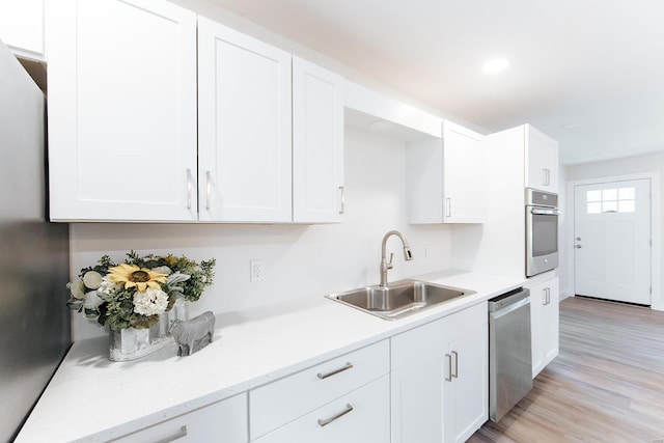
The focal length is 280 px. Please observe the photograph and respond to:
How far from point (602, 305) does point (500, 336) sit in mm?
4275

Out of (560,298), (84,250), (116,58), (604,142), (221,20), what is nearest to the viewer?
(116,58)

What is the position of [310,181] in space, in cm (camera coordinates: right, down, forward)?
(-10, -19, 134)

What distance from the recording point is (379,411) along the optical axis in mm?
1149

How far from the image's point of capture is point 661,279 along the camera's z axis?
4191 millimetres

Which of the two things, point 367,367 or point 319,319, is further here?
point 319,319

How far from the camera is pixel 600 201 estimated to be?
4746mm

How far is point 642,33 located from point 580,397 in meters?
2.47

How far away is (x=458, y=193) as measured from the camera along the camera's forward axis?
2.16 m

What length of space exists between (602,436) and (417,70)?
2.66 meters

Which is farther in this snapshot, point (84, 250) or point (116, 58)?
point (84, 250)

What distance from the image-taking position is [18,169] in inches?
27.0

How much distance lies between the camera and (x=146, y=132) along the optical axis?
0.95 meters

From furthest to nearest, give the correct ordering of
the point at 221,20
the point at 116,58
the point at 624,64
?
the point at 624,64 > the point at 221,20 > the point at 116,58

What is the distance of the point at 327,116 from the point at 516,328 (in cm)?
182

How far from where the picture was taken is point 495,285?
6.40 feet

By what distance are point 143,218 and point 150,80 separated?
0.47 meters

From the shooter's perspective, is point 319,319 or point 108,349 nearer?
point 108,349

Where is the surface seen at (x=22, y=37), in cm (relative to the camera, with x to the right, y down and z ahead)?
(-88, -52, 80)

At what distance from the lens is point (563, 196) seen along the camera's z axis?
16.7ft

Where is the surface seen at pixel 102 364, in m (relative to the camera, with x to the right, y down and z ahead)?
(-0.73, 0.46, 0.89)

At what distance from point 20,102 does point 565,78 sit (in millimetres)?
3010

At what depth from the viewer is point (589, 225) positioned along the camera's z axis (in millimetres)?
4840
